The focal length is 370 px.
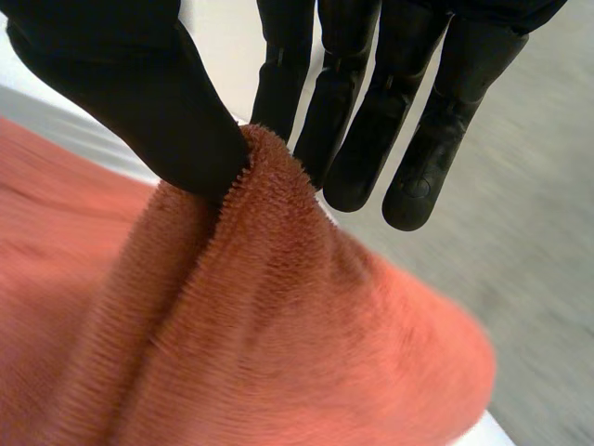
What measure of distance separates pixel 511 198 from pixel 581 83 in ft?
0.627

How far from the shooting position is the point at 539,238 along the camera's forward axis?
55.5cm

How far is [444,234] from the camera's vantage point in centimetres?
66.1

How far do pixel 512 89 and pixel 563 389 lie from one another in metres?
0.469

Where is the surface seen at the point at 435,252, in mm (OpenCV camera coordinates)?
(260, 59, 668)

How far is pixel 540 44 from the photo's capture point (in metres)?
0.584

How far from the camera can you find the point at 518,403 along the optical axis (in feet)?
1.801

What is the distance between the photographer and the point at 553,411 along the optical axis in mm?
518

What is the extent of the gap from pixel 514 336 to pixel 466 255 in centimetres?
14.5

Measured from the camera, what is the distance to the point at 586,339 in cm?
50.4

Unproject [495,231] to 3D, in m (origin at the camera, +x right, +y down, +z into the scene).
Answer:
(0.333, 0.020, 0.601)

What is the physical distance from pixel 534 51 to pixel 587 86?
10.4cm

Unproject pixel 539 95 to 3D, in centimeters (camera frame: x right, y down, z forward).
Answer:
(39.3, -19.9, 57.8)

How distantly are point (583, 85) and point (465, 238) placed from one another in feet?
0.930

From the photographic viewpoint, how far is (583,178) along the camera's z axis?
526 mm

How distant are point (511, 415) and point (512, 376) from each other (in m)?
0.057

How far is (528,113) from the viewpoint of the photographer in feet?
1.923

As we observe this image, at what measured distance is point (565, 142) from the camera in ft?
1.791
